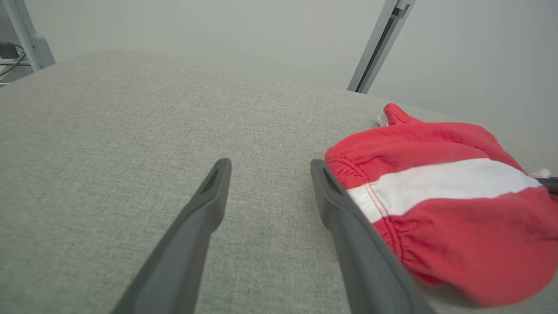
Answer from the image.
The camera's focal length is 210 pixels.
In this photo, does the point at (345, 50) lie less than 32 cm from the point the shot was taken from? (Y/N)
N
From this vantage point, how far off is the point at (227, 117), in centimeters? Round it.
23 cm
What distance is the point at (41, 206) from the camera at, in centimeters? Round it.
13 cm
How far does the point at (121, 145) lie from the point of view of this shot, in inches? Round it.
7 in
